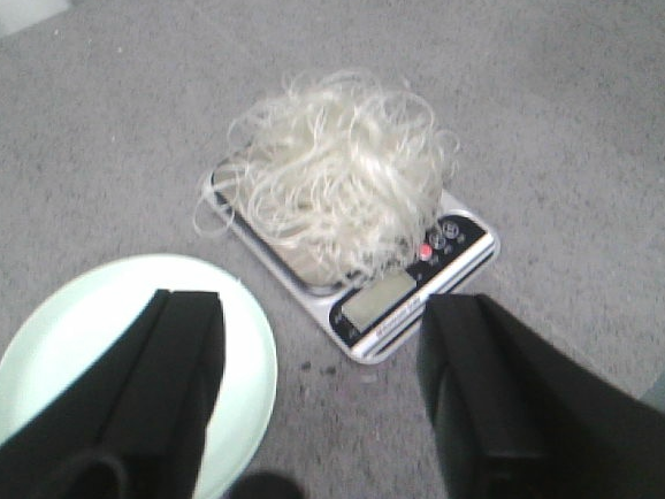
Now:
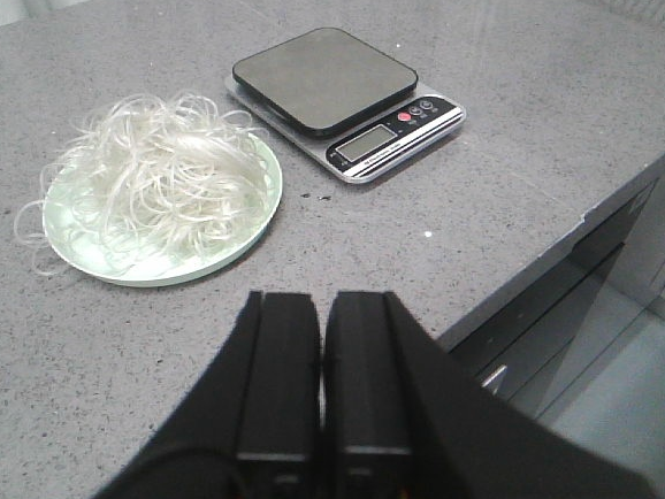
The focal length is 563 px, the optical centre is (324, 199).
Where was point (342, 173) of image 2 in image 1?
[349, 349]
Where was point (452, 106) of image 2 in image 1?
[482, 231]
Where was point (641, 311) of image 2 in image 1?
hidden
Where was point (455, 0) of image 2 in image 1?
[479, 25]
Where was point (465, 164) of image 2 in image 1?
hidden
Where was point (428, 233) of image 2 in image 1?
hidden
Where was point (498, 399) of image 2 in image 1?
on the gripper
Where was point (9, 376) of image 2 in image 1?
out of view
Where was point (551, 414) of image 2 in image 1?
hidden
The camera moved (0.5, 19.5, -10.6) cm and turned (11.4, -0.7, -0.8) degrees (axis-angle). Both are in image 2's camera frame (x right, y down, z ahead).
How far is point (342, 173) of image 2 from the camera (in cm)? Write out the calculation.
Same point in image 1: (349, 349)
Lens distortion: small
With the camera's turn undone = (349, 349) rotated by (-11.4, 0.7, 0.8) degrees = (355, 478)
Parallax in y = 478 − 173 = 305 px
Pixels from centre = 478 − 199 = 279 px
Depth = (focal length × move down − pixels from centre × move ahead) / parallax = (563 × 19.5 − 279 × (-10.6)) / 305 = (10978.5 − (-2957.4)) / 305 = 13935.9 / 305 = 45.7 cm
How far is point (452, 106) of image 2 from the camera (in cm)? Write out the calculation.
Same point in image 1: (482, 231)
Lens distortion: small
With the camera's turn undone = (482, 231) rotated by (-11.4, 0.7, 0.8) degrees = (493, 349)
Parallax in y = 349 − 106 = 243 px
Pixels from centre = 349 − 199 = 150 px
Depth = (focal length × move down − pixels from centre × move ahead) / parallax = (563 × 19.5 − 150 × (-10.6)) / 243 = (10978.5 − (-1590)) / 243 = 12568.5 / 243 = 51.7 cm
